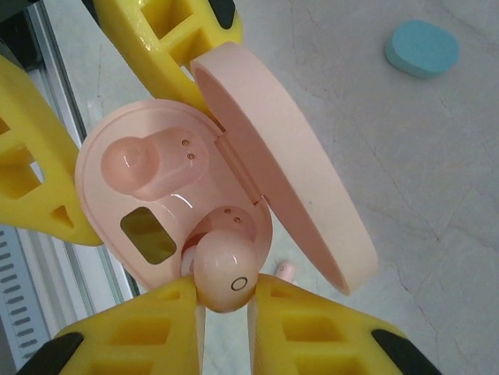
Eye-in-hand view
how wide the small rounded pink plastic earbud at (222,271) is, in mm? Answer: I'd estimate 15 mm.
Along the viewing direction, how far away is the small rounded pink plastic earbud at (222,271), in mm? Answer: The small rounded pink plastic earbud at (222,271) sits about 76 mm away.
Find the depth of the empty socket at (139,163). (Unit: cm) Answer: About 8.6 cm from the camera.
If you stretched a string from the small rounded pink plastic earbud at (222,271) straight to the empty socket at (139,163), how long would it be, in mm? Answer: 33 mm
